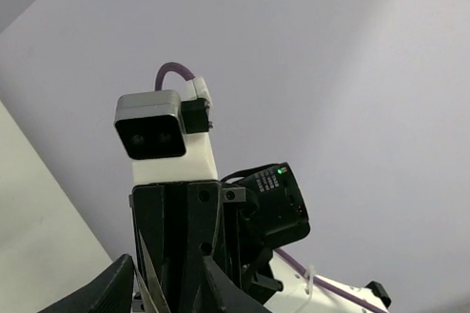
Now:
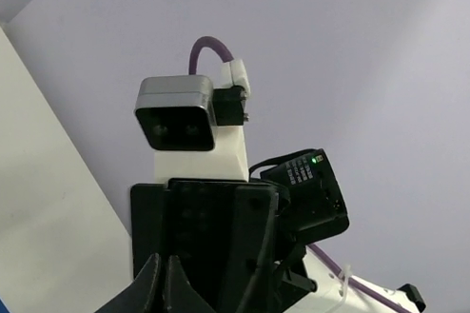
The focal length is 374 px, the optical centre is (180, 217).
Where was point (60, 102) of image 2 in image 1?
[33, 129]
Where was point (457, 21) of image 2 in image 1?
[397, 41]
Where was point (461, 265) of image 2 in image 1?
[426, 264]
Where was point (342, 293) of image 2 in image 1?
[307, 291]
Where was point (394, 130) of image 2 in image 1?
[353, 141]
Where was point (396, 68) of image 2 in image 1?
[349, 84]
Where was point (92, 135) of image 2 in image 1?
[67, 160]
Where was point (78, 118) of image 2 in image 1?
[52, 144]
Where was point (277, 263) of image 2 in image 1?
[245, 266]
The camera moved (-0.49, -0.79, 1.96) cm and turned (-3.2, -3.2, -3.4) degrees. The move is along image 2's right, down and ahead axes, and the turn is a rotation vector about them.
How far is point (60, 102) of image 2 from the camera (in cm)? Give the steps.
Match in image 1: (33, 129)
Lens distortion: small
Without the rotation = (33, 129) rotated by (3.2, 3.2, 3.4) degrees = (61, 101)
Disparity in x = 61 − 60 = 1 px, too small to triangulate
Estimated depth ≈ 78.3 cm
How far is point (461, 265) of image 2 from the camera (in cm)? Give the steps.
Match in image 1: (426, 264)
Lens distortion: too large to triangulate
Estimated depth ≈ 70.8 cm
